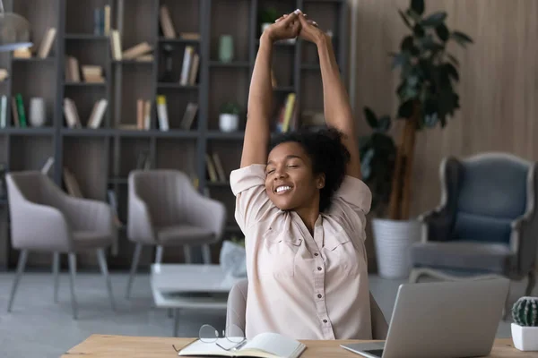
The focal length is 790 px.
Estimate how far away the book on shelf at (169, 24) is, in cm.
675.0
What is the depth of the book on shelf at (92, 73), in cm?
665.2
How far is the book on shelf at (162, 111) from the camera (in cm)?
670.3
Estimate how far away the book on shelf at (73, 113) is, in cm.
662.5
